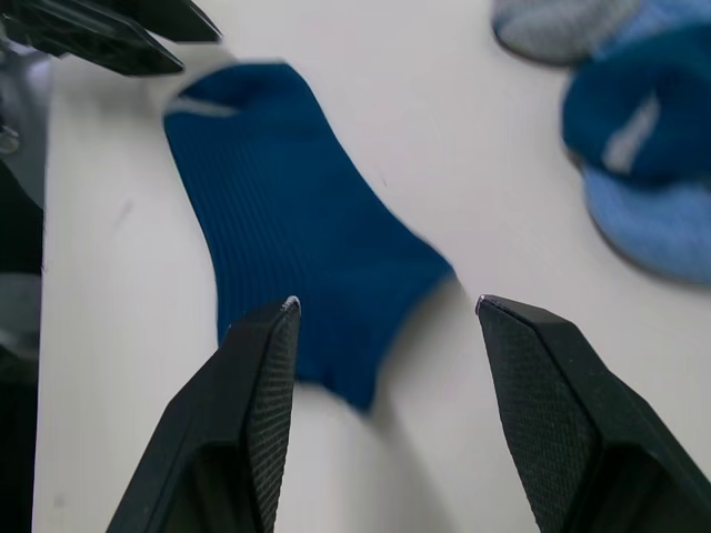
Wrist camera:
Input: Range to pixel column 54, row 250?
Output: 21.1 cm
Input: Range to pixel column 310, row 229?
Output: 18.7 cm
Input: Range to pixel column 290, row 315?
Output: 9.7 cm
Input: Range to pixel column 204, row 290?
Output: 18.1 cm
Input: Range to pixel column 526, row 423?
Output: 7.8 cm
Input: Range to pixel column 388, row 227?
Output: 18.4 cm
